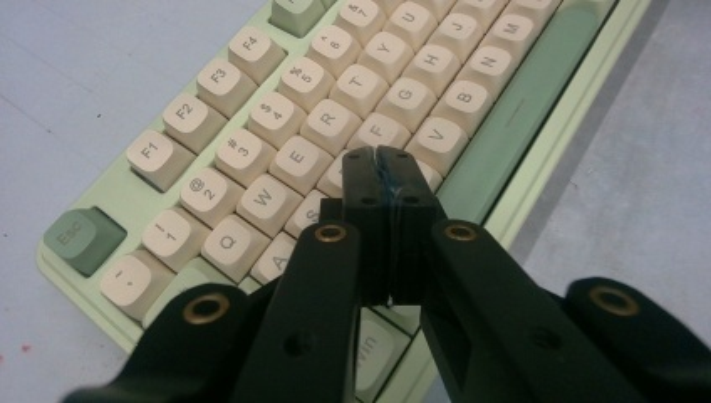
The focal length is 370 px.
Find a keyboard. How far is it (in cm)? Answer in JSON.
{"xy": [460, 81], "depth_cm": 13.5}
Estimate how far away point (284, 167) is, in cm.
12.8
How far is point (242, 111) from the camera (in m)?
0.144
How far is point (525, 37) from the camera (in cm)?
13.8
